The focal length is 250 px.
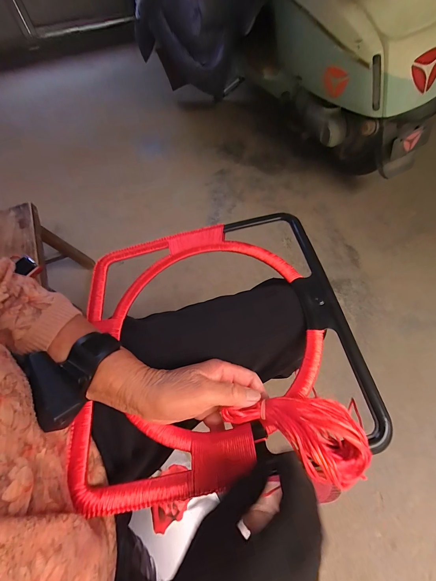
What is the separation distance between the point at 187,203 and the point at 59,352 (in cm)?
106.8

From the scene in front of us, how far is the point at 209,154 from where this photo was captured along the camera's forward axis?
1.352 m

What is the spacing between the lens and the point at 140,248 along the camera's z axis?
0.413 metres

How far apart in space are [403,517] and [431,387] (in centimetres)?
36.6

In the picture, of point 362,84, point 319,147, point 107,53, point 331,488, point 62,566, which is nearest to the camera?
point 62,566

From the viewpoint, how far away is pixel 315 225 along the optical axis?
1.004 m

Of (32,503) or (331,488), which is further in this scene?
(331,488)

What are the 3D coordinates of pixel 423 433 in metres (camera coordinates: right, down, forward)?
(0.548, 0.381, 0.672)

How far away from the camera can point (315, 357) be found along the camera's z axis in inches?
11.23

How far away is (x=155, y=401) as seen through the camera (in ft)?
0.772

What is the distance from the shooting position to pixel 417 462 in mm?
662

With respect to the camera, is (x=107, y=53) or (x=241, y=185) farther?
(x=107, y=53)

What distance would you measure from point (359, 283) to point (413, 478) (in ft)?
1.866

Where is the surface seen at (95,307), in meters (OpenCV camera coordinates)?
(-0.174, 0.024, 0.360)

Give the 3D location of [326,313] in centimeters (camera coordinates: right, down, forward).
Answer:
(13.3, 2.8, 30.9)

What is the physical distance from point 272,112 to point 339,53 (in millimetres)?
465

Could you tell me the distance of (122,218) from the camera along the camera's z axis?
1.356m

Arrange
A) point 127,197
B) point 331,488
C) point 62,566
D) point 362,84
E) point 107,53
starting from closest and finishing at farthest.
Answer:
point 62,566 → point 331,488 → point 362,84 → point 127,197 → point 107,53

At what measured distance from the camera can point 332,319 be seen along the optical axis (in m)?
0.306

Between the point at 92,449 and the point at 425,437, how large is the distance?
82.2cm

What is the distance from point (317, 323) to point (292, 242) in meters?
0.754

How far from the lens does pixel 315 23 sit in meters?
0.793

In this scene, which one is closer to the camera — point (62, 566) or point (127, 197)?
point (62, 566)
